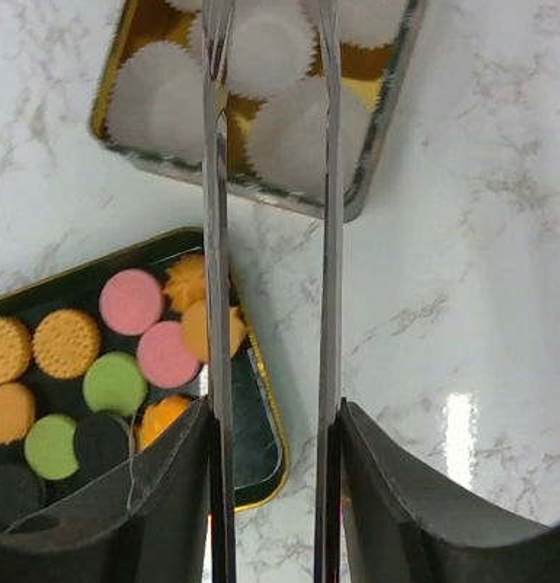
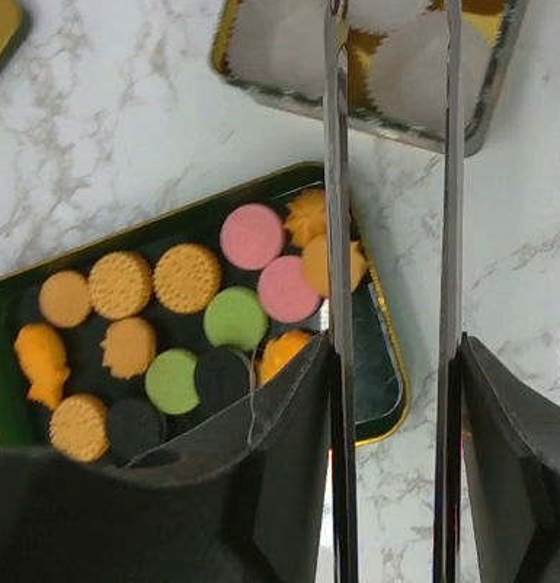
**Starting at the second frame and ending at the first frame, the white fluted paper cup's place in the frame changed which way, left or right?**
Left.

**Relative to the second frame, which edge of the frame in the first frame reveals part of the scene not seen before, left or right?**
Right.

